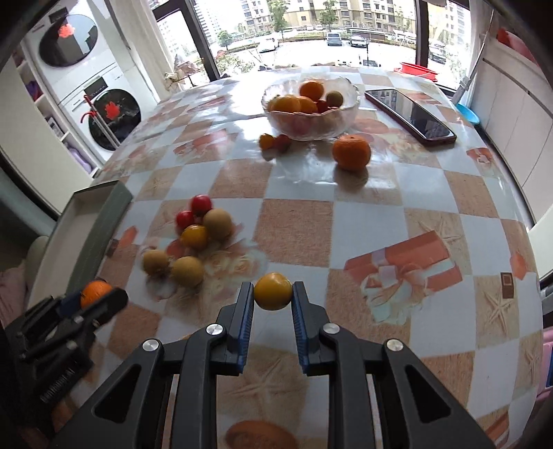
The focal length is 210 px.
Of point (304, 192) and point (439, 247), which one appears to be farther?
point (304, 192)

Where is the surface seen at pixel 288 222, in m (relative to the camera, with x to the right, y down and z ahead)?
(0.015, -0.012, 0.183)

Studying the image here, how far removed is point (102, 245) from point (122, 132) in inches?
57.68

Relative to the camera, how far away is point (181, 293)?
0.554 feet

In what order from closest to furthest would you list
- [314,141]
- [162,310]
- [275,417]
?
[275,417] < [162,310] < [314,141]

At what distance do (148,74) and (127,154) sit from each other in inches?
61.66

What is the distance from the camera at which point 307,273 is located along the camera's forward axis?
0.511ft

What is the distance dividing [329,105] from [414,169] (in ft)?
0.462

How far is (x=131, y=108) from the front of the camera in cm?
113.5

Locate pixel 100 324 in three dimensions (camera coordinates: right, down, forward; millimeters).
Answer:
(-119, 62, 102)

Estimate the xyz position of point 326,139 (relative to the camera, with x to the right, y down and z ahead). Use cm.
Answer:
(6.6, -11.7, 23.1)

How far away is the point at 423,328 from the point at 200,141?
0.355m

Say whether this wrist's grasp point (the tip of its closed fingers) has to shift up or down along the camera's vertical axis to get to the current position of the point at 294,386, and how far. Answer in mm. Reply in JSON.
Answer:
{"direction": "down", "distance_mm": 63}

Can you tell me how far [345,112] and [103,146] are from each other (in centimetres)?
154.7

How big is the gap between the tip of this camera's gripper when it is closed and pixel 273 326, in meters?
0.030

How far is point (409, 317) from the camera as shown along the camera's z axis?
12.0cm

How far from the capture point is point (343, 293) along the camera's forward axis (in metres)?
0.142

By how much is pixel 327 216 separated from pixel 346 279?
5.8cm

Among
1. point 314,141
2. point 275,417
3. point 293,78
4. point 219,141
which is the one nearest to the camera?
point 275,417

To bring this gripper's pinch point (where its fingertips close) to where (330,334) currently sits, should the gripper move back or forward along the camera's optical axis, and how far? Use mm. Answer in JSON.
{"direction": "back", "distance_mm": 56}

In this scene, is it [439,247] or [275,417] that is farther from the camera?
[439,247]

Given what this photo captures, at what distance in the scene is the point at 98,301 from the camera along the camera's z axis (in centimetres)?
10.9

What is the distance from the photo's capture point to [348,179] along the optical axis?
19.3 cm

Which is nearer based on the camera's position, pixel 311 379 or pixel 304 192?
pixel 311 379

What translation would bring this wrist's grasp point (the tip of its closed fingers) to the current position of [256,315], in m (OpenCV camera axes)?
(-0.012, 0.021, 0.018)

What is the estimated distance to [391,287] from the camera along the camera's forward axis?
0.135 meters

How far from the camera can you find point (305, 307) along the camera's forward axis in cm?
9.2
